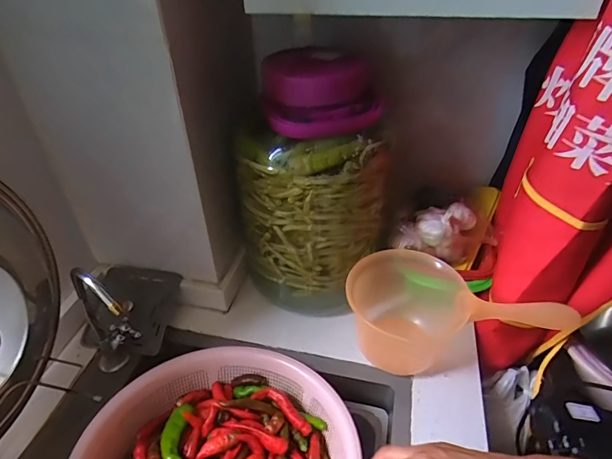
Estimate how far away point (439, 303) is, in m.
0.509
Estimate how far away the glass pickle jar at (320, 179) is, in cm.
55.5
